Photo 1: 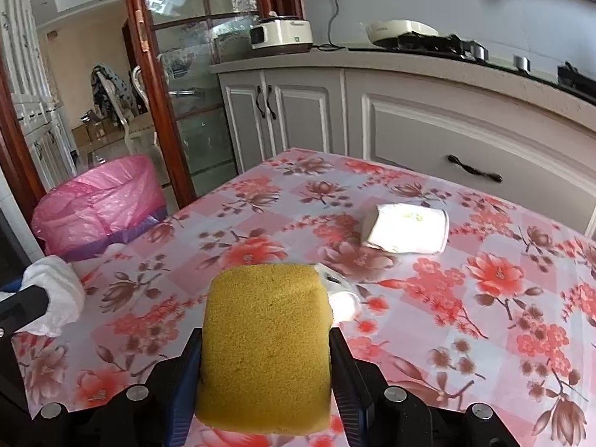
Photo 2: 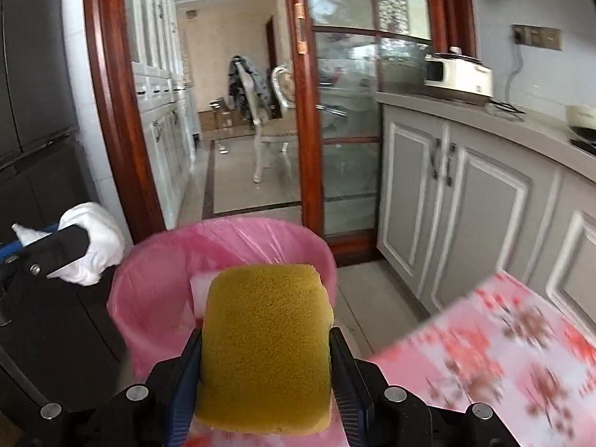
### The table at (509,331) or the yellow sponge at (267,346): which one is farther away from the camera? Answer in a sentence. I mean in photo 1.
Given the table at (509,331) and the yellow sponge at (267,346), the farther one from the lens is the table.

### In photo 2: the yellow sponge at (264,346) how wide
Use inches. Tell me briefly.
The yellow sponge at (264,346) is roughly 1.8 inches across.

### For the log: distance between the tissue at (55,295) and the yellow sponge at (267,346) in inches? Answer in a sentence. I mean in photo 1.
Going straight from the tissue at (55,295) to the yellow sponge at (267,346) covers 5.8 inches.

